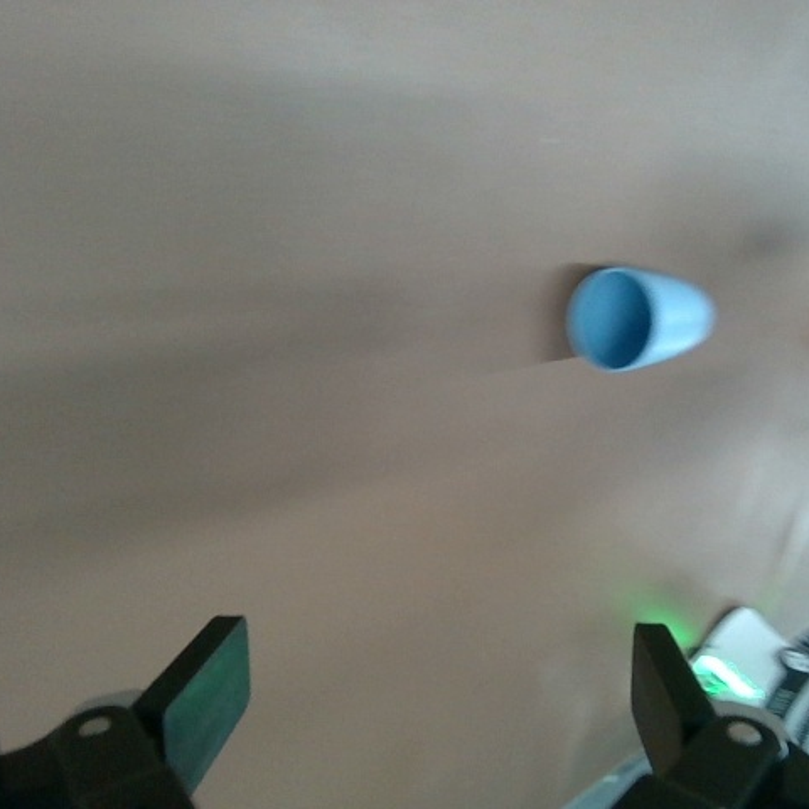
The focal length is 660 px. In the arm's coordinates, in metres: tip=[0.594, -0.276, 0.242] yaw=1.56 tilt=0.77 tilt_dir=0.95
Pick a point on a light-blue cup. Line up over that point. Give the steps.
Light-blue cup: at (632, 319)
Spot straight below the gripper: (165, 361)
Offset right in the image ≈ 0.329 m
Offset up in the image ≈ -0.049 m, ignoring height (the point only appears above the landing spot because of the viewpoint)
Image right, in the arm's axes = (cos(yaw), sin(yaw)) = (cos(1.56), sin(1.56)) = (0.011, 1.000)
Image up, in the arm's axes = (-sin(yaw), cos(yaw)) = (-1.000, 0.011)
Move = offset right × image right + offset up × image up = 0.329 × (0.011, 1.000) + (-0.049) × (-1.000, 0.011) = (0.053, 0.328) m
New position = tip + move = (0.594, -0.276) + (0.053, 0.328) = (0.647, 0.052) m
Distance to move = √(0.053² + 0.328²) = 0.332 m
Lined up already (within 0.02 m)? 0.332 ≥ 0.02, so no
